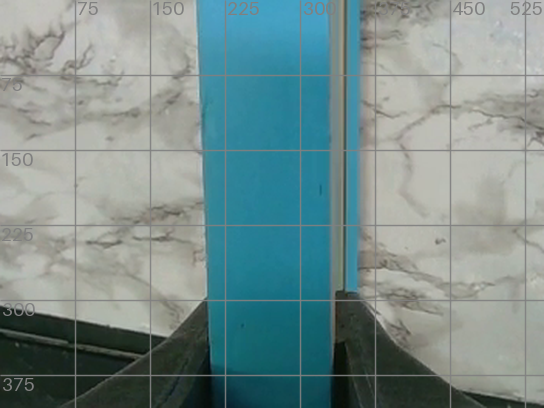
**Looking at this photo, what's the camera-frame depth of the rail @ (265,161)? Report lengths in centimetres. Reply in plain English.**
The distance from the camera to the rail @ (265,161) is 9.0 centimetres.

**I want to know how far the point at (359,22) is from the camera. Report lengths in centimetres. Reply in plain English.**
The depth of the point at (359,22) is 40.7 centimetres.

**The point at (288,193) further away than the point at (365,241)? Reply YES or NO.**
NO.

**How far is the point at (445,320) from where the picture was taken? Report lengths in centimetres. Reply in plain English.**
The distance from the camera to the point at (445,320) is 42.1 centimetres.

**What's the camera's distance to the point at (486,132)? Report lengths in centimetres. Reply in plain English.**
The point at (486,132) is at a depth of 39.7 centimetres.

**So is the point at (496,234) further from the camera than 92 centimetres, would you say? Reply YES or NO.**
NO.

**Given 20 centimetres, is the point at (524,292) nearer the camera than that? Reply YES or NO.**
NO.

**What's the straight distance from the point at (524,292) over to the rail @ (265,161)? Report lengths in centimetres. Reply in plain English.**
Measured in 3D, the distance from the point at (524,292) to the rail @ (265,161) is 36.6 centimetres.

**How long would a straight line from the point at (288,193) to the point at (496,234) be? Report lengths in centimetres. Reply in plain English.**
Taking depth into account, the point at (288,193) and the point at (496,234) are 34.8 centimetres apart.

